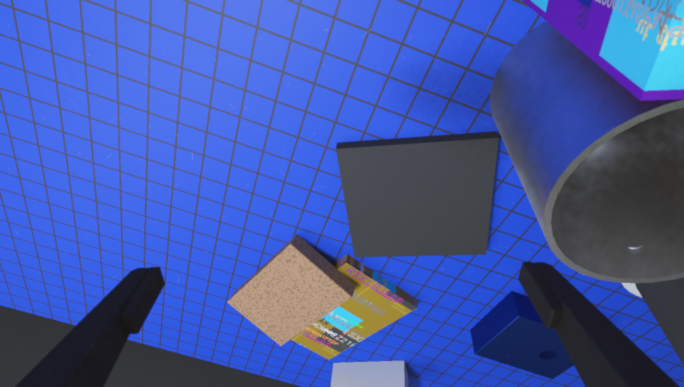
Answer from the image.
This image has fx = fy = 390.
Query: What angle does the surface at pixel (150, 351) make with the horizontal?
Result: Approximately 90°.
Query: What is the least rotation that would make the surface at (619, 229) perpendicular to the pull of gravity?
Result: Approximately 90°.
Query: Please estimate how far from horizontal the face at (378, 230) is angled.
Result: Approximately 0°.
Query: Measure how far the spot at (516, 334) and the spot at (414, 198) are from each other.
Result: Approximately 6.6 inches.
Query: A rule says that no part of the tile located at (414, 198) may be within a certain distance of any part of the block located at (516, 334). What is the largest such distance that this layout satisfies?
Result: Approximately 2.5 inches.
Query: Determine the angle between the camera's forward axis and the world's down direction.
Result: Approximately 38°.
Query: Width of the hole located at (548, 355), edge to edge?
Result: Approximately 0.6 inches.
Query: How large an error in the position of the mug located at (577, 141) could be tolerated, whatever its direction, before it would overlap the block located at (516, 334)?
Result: Approximately 4.5 inches.
